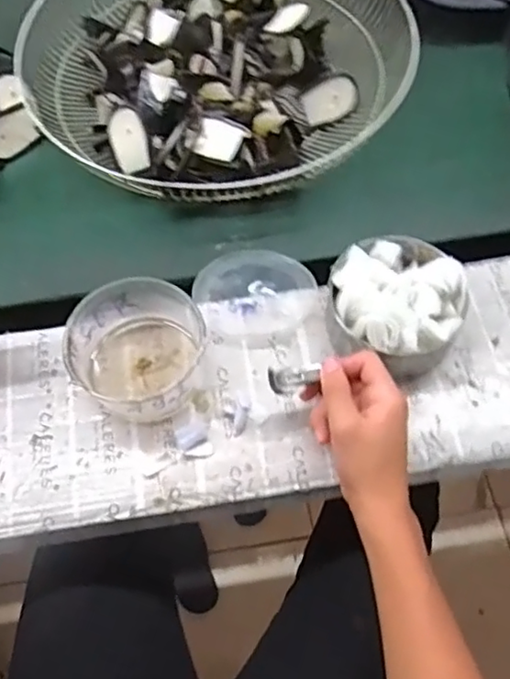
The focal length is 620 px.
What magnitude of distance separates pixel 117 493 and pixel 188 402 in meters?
0.10

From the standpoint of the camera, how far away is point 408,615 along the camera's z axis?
0.42 m

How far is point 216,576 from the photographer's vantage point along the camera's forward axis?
50.89 inches

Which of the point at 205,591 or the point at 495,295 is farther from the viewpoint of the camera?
the point at 205,591

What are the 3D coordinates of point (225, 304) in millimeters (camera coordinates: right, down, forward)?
(-29, -32, 613)

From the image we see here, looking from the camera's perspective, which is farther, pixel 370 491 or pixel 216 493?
pixel 216 493

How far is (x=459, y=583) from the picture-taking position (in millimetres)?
1242

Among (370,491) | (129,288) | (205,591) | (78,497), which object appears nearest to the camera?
(370,491)

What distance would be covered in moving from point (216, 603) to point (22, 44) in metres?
1.06

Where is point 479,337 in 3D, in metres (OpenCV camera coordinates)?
(0.207, 0.000, 0.578)

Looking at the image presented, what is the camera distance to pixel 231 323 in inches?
23.62

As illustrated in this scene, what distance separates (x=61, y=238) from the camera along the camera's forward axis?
0.71m

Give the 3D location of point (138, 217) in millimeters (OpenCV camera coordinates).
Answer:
(-130, -133, 703)

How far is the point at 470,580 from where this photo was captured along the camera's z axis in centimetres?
123.9

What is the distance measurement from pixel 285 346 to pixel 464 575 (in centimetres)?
90.6

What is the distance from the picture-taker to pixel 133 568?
1203mm

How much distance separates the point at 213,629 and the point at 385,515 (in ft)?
3.12

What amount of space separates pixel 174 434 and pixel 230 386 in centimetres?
6.9

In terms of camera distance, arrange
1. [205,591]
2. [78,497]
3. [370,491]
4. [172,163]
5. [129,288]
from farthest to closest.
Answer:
[205,591], [172,163], [129,288], [78,497], [370,491]

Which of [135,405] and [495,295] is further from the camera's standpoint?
[495,295]

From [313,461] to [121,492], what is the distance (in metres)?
0.17

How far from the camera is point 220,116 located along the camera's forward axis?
687 mm

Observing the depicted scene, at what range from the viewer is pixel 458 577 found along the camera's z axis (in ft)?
4.08
